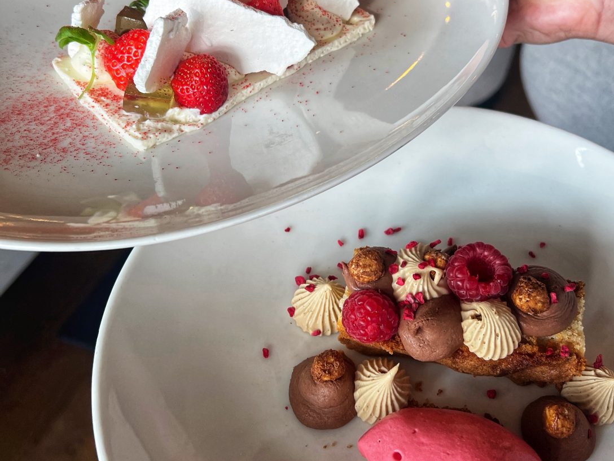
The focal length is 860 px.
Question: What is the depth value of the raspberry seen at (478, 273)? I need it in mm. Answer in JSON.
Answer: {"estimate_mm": 324}

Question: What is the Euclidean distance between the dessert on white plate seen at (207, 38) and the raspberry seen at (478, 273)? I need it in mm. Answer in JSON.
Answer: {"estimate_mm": 137}

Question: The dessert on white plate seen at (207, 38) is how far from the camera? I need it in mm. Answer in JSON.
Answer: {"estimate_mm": 333}

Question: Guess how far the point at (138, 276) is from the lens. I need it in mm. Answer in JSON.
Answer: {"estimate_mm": 315}

